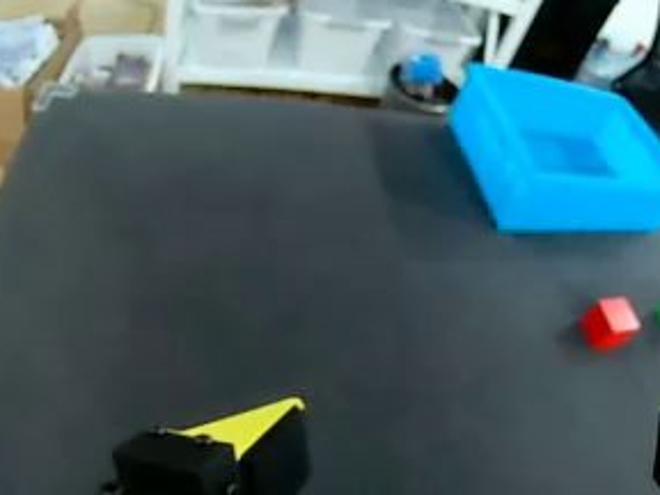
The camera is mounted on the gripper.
The depth of the surface at (443, 454) is 26.0 centimetres.
The depth of the red cube at (610, 324) is 31.7 centimetres.
The depth of the surface at (532, 56) is 166.6 centimetres.
The depth of the surface at (177, 363) is 26.8 centimetres.
The depth of the surface at (216, 335) is 28.5 centimetres.
The depth of the surface at (280, 51) is 154.0 centimetres.
From where the picture was taken, the surface at (445, 83) is about 150.7 centimetres away.
The distance from the camera to the surface at (642, 44) is 190.2 centimetres.
